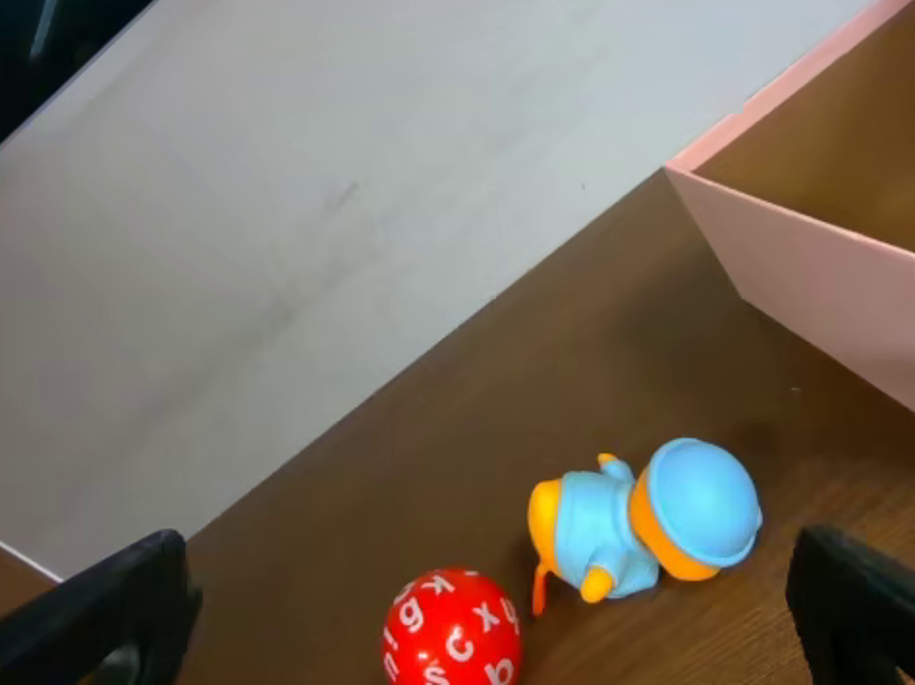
Query: For an arm entering from the left edge of the camera's view, which of the blue-orange duck toy or the red ball is first in line?
Result: the red ball
Query: In this photo, which edge of the red ball faces toward the blue-orange duck toy: left or right?
Result: right
